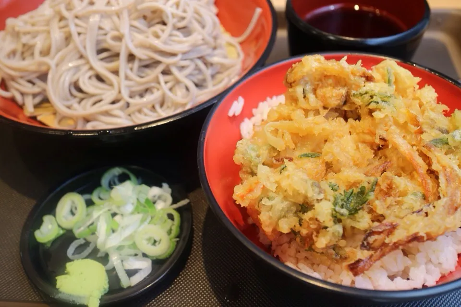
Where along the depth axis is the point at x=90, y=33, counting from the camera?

338 mm.

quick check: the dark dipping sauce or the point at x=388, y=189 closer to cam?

The point at x=388, y=189.

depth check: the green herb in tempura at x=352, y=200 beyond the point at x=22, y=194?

No.

